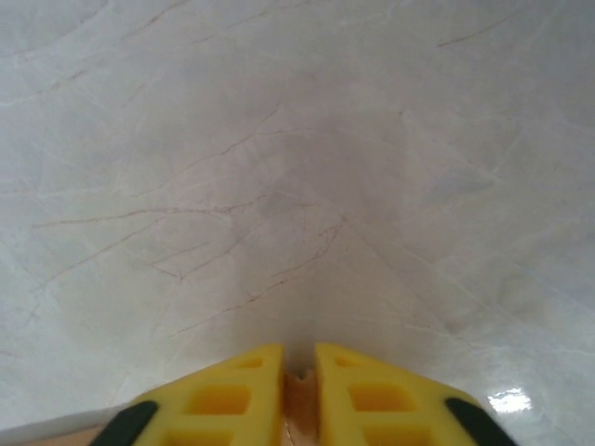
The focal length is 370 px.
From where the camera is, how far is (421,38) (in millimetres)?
78

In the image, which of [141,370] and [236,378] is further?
[141,370]

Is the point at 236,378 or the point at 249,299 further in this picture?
the point at 249,299

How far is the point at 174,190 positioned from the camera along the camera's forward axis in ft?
0.296

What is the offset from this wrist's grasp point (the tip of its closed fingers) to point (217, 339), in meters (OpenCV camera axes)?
(-0.021, -0.005, 0.003)

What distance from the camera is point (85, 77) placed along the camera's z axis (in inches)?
3.46

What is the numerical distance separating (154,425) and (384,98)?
7.7 centimetres

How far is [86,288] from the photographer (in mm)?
98

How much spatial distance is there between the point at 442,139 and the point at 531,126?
19 mm

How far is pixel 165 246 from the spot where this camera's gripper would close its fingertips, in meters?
0.045

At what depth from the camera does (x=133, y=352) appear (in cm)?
9.9

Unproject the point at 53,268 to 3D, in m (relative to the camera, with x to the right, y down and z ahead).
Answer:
(-0.065, 0.012, 0.098)

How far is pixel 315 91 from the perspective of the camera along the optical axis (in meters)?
0.082

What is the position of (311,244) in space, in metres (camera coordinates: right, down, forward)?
(0.005, 0.005, 0.088)

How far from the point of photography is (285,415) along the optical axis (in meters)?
0.092

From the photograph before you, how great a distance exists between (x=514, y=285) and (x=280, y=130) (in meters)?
0.065

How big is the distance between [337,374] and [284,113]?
0.188 feet

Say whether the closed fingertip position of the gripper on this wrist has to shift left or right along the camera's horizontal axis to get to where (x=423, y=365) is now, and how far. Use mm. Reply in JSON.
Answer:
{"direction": "right", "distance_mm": 31}

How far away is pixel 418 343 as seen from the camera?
8.9 cm

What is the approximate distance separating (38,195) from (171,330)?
1.95 inches

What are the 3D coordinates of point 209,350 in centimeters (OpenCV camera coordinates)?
(-2.2, 3.4, 9.7)

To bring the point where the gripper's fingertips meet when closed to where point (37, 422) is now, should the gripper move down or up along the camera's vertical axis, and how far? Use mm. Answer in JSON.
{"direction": "down", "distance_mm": 24}

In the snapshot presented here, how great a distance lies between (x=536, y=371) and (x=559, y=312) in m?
0.015

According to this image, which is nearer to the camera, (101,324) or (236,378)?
(236,378)

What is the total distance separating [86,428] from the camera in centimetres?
10.6
